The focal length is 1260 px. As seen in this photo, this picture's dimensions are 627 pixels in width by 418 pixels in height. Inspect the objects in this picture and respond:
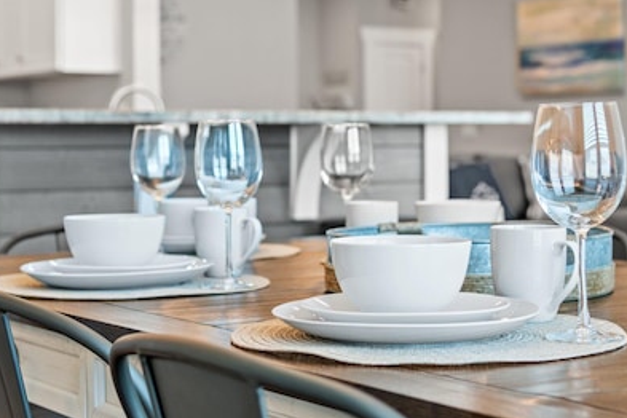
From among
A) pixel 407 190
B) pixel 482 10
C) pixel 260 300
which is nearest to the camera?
pixel 260 300

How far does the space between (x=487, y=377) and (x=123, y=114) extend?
2985 mm

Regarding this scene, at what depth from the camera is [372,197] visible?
446 centimetres

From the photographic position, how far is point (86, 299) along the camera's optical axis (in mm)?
1665

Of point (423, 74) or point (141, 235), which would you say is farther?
point (423, 74)

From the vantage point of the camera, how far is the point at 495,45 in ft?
33.1

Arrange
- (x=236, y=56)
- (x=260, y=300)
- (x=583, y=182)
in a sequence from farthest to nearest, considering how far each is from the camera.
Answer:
(x=236, y=56) → (x=260, y=300) → (x=583, y=182)

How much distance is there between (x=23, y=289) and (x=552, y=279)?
772 millimetres

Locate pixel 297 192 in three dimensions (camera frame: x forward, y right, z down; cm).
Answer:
(427, -5, -6)

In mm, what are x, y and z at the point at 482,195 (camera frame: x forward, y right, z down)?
(7167, 960, -77)

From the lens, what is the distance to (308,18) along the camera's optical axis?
1177 centimetres

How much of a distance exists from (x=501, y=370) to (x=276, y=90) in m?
7.42

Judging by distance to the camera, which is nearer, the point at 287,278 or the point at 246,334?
the point at 246,334

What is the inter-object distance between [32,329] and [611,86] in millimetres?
7813

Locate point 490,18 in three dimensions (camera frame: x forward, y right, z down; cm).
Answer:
(1011, 143, -153)

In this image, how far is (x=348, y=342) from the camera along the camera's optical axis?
1.24m

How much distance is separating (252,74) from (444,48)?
2.73 meters

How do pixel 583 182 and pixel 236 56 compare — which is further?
pixel 236 56

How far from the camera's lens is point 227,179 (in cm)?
173

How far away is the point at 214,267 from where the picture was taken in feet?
6.36

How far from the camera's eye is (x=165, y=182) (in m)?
2.14

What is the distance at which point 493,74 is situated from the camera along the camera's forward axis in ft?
33.2

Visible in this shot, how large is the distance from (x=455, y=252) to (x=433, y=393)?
0.84 ft
